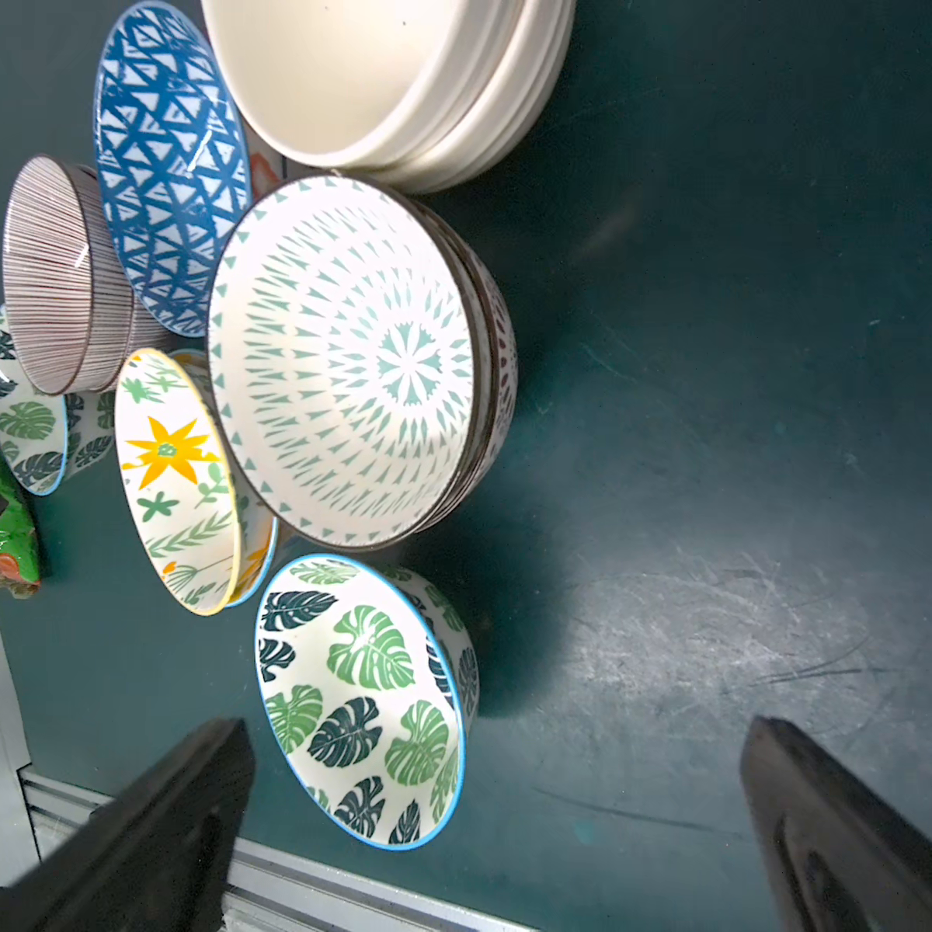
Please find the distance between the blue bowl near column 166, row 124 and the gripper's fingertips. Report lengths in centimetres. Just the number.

29.2

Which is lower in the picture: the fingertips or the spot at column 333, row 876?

the spot at column 333, row 876

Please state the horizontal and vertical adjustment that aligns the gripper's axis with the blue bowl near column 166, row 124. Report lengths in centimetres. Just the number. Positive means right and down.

(-15.1, -10.9)

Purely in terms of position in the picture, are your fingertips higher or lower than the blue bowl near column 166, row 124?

lower

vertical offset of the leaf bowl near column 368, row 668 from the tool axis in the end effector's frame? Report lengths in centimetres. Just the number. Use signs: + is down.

11.9

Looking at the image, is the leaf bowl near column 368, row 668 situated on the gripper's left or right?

left

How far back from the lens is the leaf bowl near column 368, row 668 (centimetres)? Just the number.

26.4

